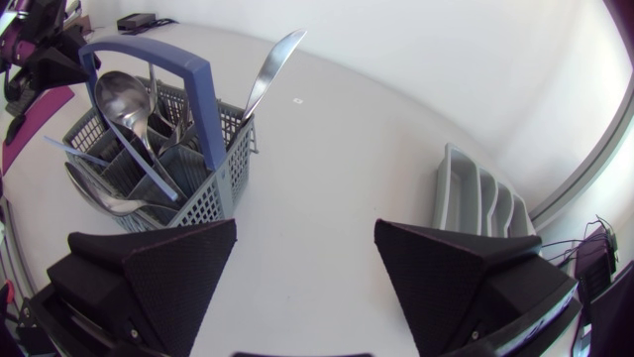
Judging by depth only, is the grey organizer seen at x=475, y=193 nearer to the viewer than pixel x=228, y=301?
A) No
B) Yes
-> A
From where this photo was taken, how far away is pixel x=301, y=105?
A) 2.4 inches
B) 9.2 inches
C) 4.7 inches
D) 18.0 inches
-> D
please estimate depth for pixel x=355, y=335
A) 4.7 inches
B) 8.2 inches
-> B
